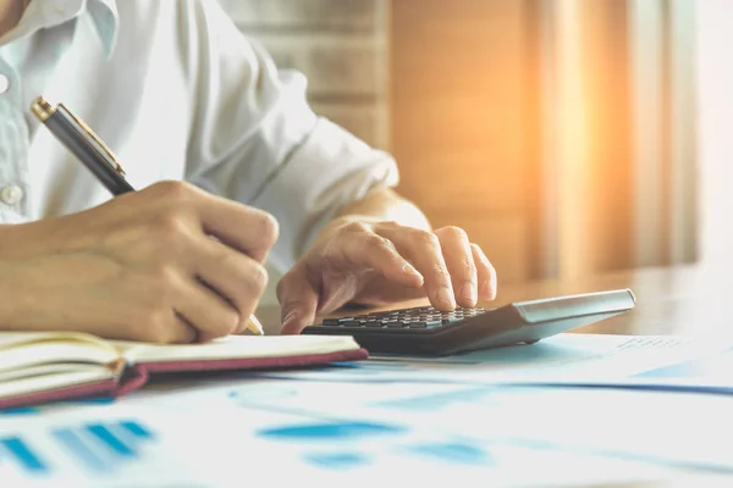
Operator: Work out how far the spot at (45, 264) is from the camera's viewpoint.
Robot: approximately 73.4cm
Operator: Can you tell how far the calculator at (474, 323) is from the camera?
Robot: approximately 76.6cm
Operator: Give me the range from the camera to the calculator keypad at (404, 319).
Robot: approximately 82.5cm
Operator: Please tell me the depth of the open notebook page at (240, 348) as seen from the camera.
Robot: approximately 71.8cm
